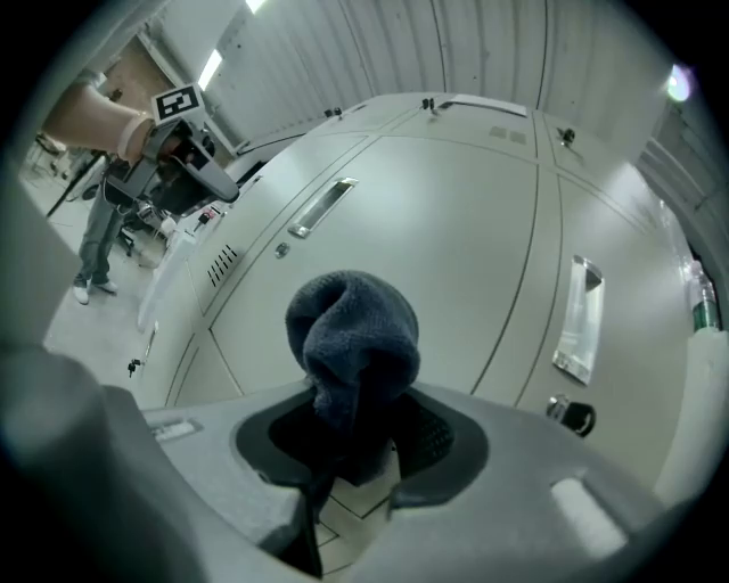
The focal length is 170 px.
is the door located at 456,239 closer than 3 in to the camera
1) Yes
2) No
2) No
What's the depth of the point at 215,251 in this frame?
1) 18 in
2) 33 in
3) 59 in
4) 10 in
4) 10 in
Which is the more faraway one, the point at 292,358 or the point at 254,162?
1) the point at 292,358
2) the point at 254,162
2) the point at 254,162
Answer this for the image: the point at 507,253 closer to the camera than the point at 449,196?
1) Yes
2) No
1) Yes
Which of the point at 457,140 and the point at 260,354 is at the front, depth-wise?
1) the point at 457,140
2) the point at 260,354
2) the point at 260,354
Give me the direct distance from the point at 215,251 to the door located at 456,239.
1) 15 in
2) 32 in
1) 15 in
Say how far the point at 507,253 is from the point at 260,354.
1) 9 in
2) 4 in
1) 9 in
